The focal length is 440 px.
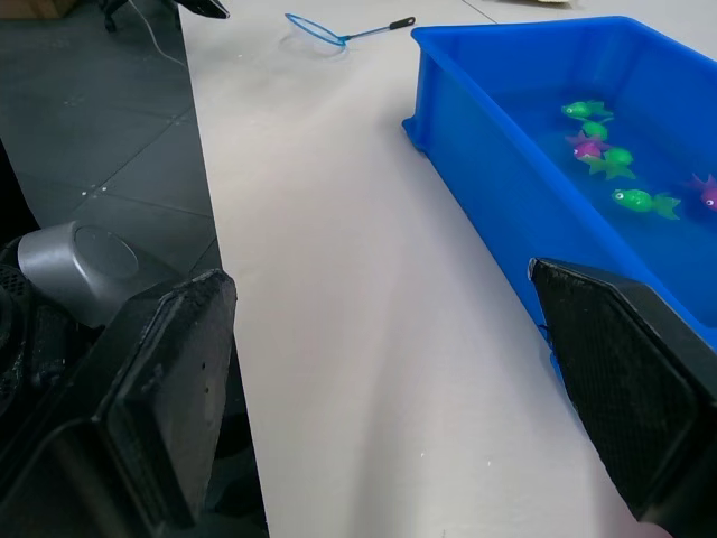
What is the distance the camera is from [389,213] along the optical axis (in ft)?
0.994

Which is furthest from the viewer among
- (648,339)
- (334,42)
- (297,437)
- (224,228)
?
(334,42)

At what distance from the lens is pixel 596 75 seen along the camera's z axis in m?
0.370

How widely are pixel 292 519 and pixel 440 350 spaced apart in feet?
0.345

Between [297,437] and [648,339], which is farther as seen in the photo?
[297,437]

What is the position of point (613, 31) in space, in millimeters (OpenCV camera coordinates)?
(209, -190, 352)

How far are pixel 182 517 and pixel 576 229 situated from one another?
187 millimetres

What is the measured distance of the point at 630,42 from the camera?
347 millimetres

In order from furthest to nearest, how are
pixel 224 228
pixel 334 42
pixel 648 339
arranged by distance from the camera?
pixel 334 42 > pixel 224 228 > pixel 648 339

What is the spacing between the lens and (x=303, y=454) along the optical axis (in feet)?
0.629

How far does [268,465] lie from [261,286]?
0.339ft

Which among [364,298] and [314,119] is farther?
[314,119]

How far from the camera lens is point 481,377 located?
0.218m

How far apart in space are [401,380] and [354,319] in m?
0.044

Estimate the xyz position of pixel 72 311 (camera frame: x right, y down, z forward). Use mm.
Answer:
(-211, 34, 322)

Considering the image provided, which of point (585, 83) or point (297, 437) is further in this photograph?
point (585, 83)

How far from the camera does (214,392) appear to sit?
77 millimetres

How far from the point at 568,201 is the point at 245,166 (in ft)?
0.790

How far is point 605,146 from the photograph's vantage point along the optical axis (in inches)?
12.95

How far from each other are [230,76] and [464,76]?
276mm

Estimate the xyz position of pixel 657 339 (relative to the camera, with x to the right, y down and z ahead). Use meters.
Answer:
(0.042, 0.010, 0.061)

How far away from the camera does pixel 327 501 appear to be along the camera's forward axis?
0.179 metres

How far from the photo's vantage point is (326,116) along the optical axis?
0.398 metres
